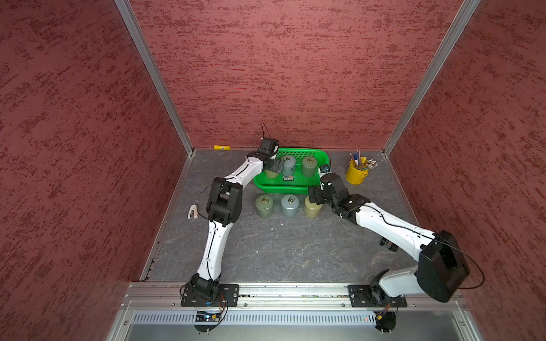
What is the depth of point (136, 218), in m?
0.806
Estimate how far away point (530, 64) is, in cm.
55.8
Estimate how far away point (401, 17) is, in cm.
75.3
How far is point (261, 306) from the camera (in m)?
0.744
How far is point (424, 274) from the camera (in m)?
0.447
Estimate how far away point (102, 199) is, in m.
0.654
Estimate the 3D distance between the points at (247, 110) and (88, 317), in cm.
95.7
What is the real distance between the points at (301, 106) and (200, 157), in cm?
64.0
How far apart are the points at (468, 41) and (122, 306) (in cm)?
157.0
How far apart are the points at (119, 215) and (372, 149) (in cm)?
128.5
